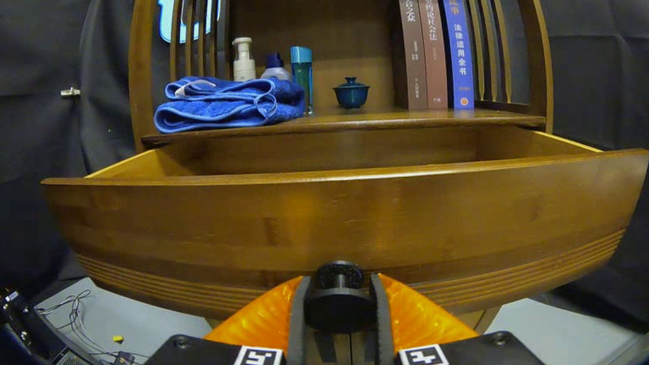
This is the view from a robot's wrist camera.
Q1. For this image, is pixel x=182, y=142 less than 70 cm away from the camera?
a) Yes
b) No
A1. a) Yes

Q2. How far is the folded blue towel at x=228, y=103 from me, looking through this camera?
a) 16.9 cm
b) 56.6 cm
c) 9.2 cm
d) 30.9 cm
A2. d) 30.9 cm

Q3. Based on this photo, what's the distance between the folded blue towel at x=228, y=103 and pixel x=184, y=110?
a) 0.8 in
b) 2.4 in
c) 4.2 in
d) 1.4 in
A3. b) 2.4 in

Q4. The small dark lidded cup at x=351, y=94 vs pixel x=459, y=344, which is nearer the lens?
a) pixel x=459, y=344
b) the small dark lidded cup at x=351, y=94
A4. a) pixel x=459, y=344

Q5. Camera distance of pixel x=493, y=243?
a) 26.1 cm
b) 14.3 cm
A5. b) 14.3 cm

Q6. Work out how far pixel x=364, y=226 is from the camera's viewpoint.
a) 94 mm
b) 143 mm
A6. b) 143 mm

